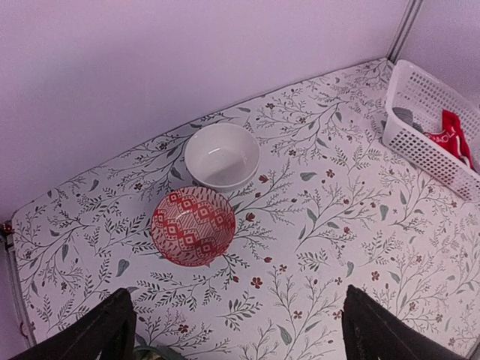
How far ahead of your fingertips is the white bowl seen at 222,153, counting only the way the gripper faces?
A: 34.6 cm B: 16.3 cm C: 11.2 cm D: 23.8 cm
A
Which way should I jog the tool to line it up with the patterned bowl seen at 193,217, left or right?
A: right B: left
B
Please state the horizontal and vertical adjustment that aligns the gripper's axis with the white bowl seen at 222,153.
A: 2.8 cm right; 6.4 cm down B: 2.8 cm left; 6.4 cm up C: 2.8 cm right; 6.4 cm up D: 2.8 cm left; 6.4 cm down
D
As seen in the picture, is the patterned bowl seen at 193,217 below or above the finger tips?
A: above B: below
A
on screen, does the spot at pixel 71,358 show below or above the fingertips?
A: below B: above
A
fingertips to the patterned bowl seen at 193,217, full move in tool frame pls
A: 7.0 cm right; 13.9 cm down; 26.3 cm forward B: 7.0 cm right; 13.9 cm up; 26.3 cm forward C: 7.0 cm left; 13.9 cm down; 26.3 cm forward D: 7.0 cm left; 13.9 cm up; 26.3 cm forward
C
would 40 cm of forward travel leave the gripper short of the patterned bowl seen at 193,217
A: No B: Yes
A
